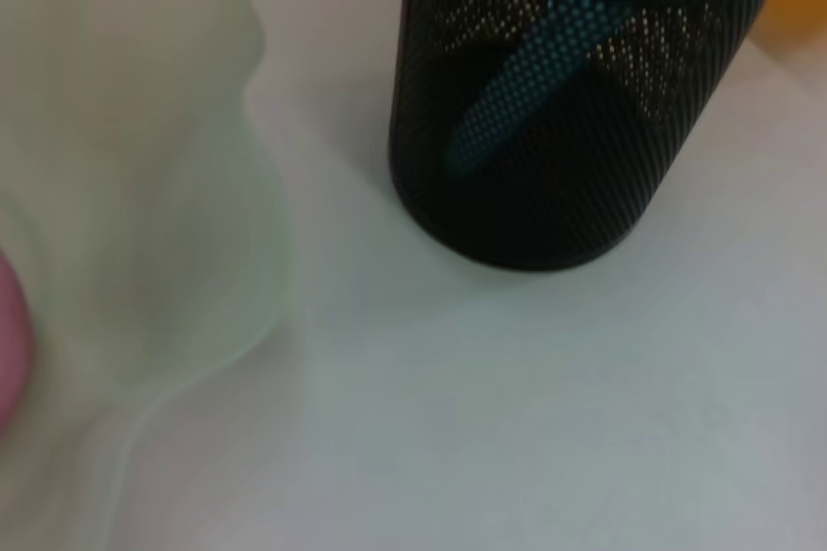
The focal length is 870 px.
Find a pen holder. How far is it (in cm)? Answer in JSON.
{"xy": [572, 143], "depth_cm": 20.9}
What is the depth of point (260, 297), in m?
0.233
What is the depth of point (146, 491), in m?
0.210
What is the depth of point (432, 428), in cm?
22.5
